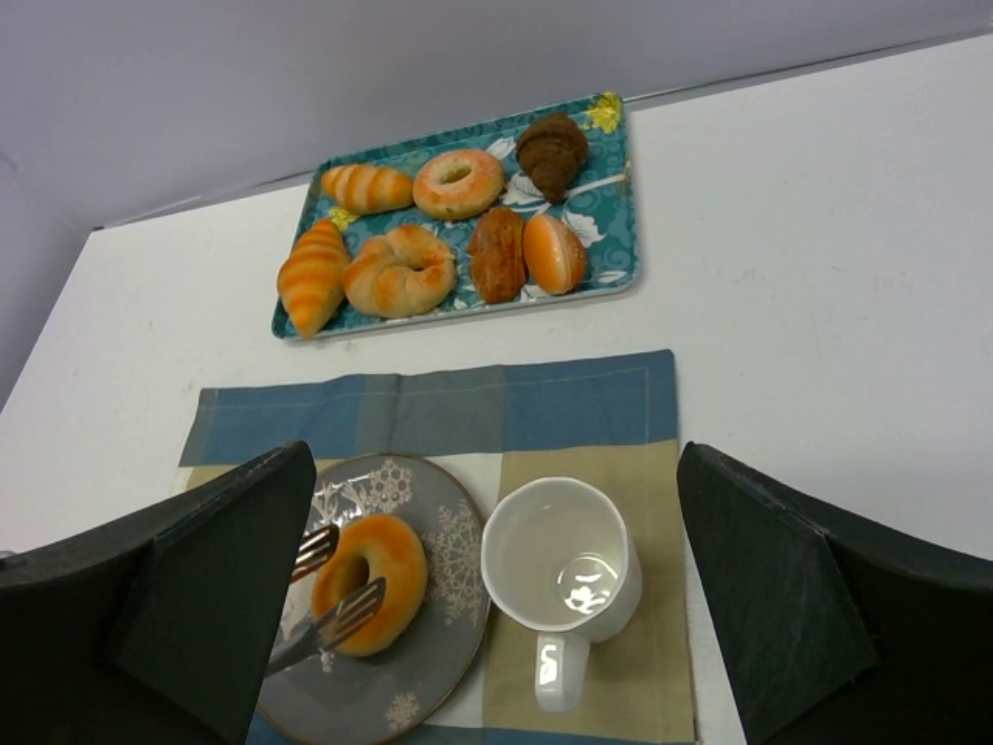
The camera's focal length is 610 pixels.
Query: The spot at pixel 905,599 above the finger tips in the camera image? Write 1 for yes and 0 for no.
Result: 0
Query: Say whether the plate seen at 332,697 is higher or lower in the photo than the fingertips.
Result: lower
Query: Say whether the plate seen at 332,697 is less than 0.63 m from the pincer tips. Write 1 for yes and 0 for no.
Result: 1
